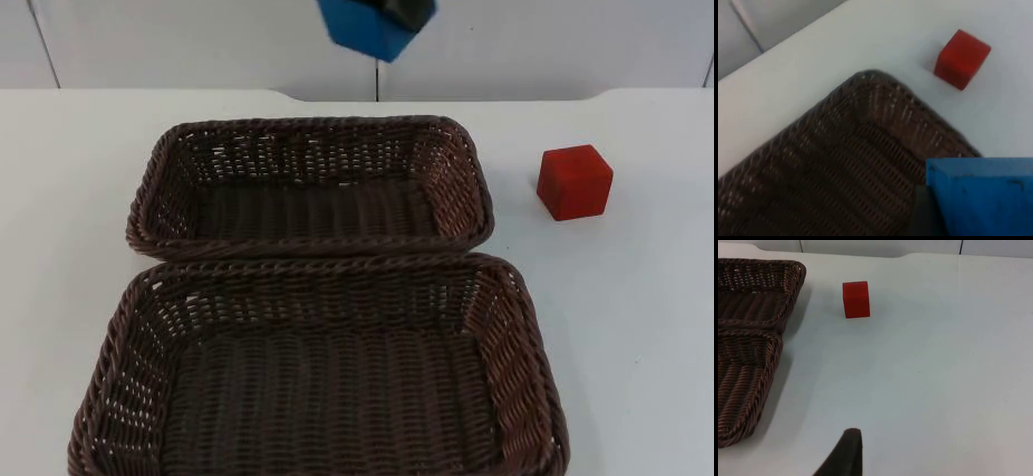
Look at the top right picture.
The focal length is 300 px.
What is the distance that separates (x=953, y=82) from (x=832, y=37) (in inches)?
7.44

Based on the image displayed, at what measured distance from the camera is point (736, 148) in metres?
0.39

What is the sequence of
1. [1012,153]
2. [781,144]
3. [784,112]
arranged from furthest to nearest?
[784,112], [1012,153], [781,144]

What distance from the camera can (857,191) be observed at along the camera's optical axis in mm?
352

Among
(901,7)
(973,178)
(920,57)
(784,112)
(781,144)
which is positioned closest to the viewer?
(973,178)

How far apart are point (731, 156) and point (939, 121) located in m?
0.26

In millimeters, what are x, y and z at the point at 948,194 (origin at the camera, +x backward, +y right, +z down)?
(-87, 20, 20)

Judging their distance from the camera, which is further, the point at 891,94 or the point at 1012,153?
the point at 1012,153

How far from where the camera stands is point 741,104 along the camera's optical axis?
0.41m

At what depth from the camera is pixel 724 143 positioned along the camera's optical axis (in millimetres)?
392

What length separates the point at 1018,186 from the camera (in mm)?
81

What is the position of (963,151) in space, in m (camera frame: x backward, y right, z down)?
(-0.315, 0.090, 0.029)

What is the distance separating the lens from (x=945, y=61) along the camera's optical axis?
0.38 m

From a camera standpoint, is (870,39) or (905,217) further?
(870,39)

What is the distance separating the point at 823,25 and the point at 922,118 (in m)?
0.23

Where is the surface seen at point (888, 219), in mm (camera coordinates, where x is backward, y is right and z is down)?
(-340, 13, 109)

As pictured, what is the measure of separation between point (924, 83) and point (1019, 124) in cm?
13.4

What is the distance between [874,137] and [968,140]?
0.12 meters

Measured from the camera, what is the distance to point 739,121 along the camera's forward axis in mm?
403

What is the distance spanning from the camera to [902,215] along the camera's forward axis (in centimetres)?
34.3

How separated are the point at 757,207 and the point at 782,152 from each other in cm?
7.6

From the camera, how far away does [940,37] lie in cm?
44.9

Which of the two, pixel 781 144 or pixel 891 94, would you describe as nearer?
pixel 781 144
